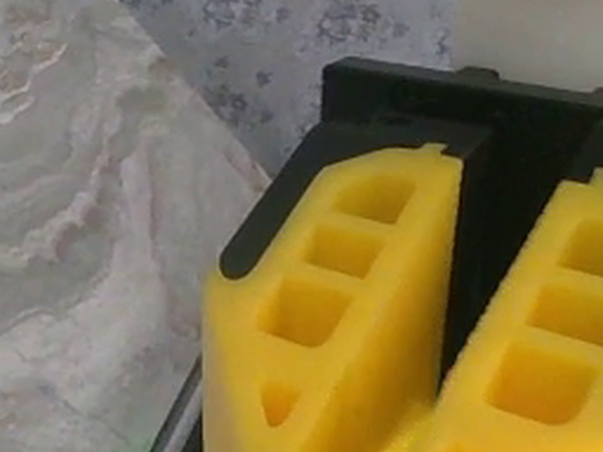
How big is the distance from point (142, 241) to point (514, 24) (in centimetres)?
42.4

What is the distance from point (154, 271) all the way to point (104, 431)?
10.9 centimetres

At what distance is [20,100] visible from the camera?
1.697 ft

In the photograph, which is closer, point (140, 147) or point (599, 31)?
point (599, 31)

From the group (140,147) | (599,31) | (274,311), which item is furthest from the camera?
(140,147)

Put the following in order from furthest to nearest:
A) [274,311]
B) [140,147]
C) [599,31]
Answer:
[140,147] → [599,31] → [274,311]

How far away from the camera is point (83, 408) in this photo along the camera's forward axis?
47.0cm

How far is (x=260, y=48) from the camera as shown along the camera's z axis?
2.160 feet

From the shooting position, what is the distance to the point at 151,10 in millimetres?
663

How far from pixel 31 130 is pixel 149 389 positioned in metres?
0.159

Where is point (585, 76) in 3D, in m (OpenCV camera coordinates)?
(0.045, -0.023, 0.147)

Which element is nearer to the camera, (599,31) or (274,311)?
(274,311)

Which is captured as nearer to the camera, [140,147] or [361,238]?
[361,238]

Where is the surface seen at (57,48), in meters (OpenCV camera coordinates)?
(-0.147, -0.107, 0.555)

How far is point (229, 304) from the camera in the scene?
11.3 centimetres

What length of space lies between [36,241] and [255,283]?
1.302 ft

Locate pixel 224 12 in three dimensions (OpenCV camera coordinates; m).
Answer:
(-0.054, -0.149, 0.649)

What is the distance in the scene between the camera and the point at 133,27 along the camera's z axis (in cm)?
61.9

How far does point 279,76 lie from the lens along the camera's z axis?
66.8 cm

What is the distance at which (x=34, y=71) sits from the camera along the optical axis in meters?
0.534

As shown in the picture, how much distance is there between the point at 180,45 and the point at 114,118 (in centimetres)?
12.3

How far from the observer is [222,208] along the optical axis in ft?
2.036
